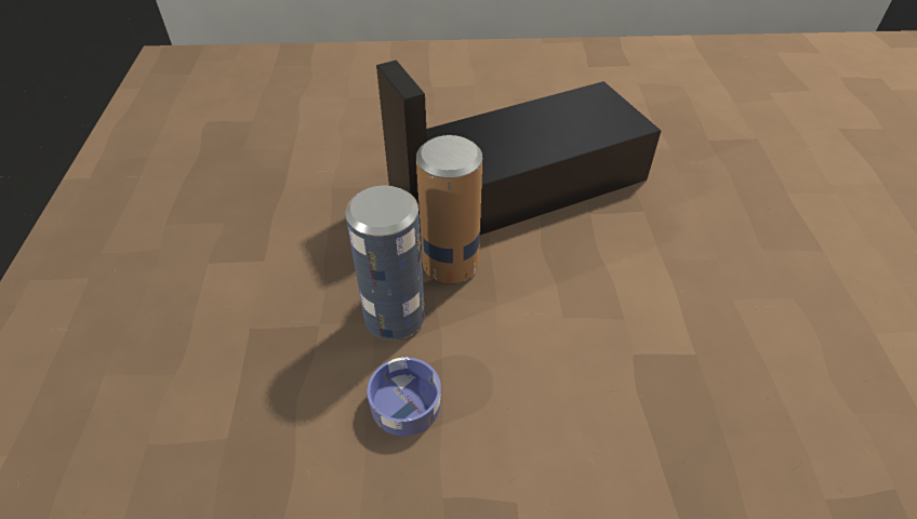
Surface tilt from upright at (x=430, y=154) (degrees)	90°
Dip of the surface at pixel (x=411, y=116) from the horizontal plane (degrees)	90°
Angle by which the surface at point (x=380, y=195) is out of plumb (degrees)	90°
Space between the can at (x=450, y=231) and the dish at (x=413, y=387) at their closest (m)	0.098 m
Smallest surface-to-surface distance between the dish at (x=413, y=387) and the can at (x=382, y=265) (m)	0.032 m
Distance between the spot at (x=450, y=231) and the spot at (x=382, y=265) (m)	0.085 m
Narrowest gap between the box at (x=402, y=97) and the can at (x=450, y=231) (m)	0.034 m
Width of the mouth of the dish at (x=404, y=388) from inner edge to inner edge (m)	0.052 m
